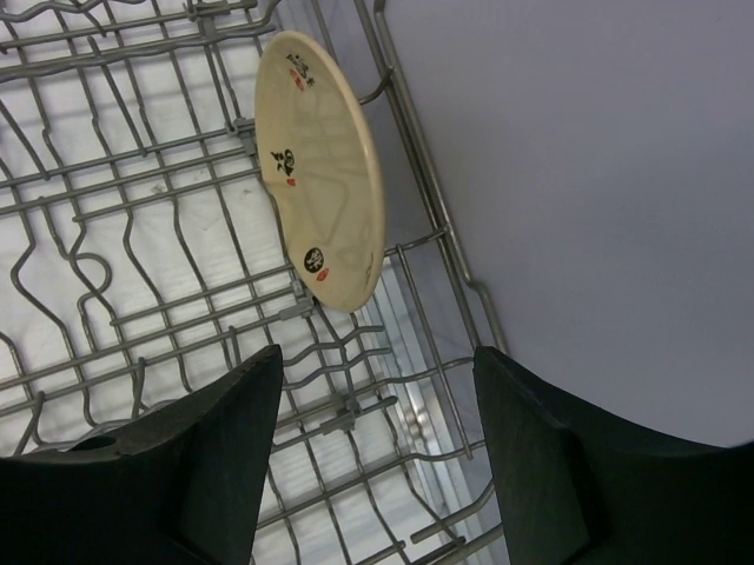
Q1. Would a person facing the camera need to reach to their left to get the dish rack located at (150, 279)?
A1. no

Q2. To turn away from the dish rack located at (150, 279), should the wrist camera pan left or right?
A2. right

